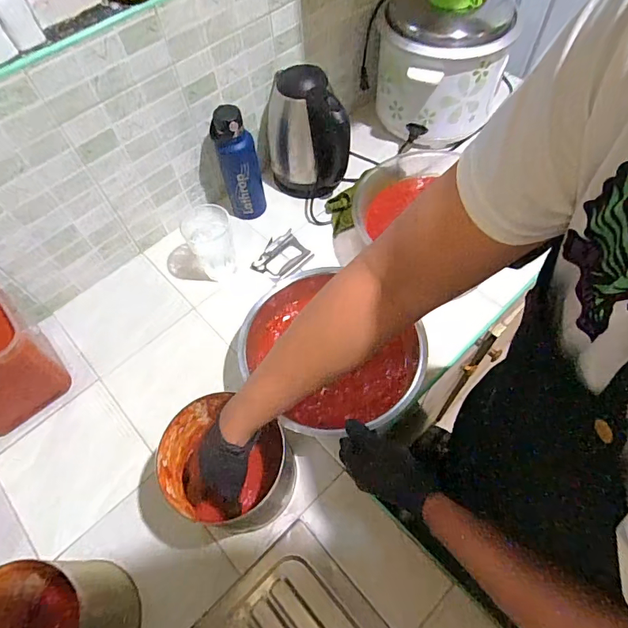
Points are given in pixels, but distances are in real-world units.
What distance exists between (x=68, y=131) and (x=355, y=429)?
60.1 centimetres

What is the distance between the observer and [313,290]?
2.393ft

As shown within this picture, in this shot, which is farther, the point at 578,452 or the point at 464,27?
the point at 464,27

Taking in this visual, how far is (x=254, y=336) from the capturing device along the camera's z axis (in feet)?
2.436

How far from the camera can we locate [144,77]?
26.19 inches

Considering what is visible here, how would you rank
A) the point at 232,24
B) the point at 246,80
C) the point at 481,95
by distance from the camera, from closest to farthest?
the point at 232,24
the point at 246,80
the point at 481,95

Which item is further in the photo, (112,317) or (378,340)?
(112,317)

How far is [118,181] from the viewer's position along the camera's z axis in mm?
749

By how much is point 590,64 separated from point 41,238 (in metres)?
0.765

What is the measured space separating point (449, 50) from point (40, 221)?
76.3 centimetres

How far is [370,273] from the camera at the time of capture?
0.401 m

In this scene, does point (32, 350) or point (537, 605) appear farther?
point (32, 350)

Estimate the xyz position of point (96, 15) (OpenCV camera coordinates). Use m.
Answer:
(-0.303, -0.416, 0.604)

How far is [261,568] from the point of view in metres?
0.598

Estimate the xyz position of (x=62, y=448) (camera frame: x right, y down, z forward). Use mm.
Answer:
(-413, 221, 712)

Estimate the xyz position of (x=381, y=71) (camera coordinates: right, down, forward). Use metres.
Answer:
(0.137, -0.491, 0.880)

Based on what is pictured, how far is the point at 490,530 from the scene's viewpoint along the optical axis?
44.7 centimetres

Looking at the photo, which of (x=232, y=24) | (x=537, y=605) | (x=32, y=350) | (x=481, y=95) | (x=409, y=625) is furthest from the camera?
(x=481, y=95)

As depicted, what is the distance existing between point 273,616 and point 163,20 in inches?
33.39

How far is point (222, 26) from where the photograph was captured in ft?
2.310

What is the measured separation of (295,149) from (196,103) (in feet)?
0.656

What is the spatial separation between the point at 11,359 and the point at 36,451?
0.618ft

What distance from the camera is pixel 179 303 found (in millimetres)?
809
